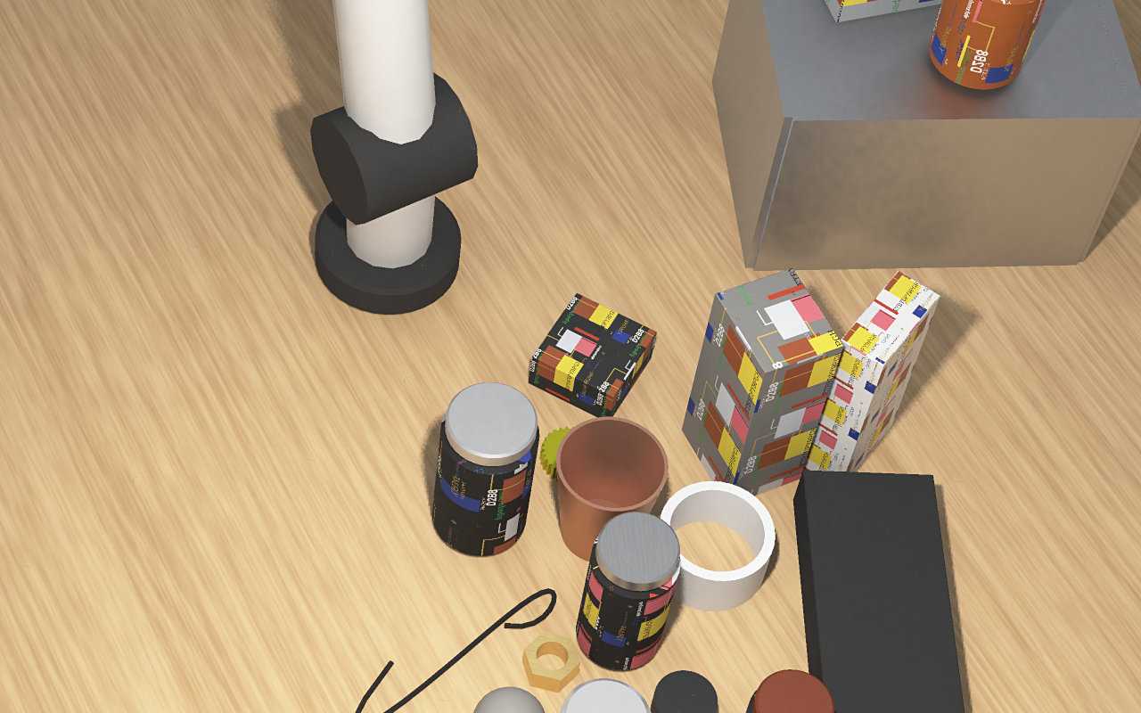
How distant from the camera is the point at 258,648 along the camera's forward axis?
1.831m

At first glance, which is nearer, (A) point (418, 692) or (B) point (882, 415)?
(A) point (418, 692)

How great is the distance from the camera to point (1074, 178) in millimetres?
2037

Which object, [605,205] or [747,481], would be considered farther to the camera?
[605,205]

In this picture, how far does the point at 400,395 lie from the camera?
1983 millimetres

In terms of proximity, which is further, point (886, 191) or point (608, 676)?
point (886, 191)

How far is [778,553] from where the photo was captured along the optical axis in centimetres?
192.9

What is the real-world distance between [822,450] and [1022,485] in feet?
0.602

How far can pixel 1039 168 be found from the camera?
2.021 metres

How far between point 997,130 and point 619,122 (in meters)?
0.376

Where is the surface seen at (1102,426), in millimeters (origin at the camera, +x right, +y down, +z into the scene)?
(456, 60, 2037)

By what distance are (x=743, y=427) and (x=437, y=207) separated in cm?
36.7

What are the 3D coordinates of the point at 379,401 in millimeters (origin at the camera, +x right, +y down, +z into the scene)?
(-159, 37, 1977)

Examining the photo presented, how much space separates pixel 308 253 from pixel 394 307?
0.329ft

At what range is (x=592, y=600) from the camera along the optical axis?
179.1 centimetres

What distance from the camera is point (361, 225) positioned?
6.503ft

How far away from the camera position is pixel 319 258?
202.4 cm
